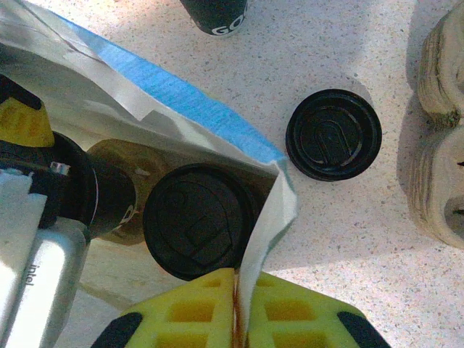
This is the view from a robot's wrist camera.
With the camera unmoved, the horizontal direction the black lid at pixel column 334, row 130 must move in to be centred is left.
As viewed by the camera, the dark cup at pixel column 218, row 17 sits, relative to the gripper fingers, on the left.
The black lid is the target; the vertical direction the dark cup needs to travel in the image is down.
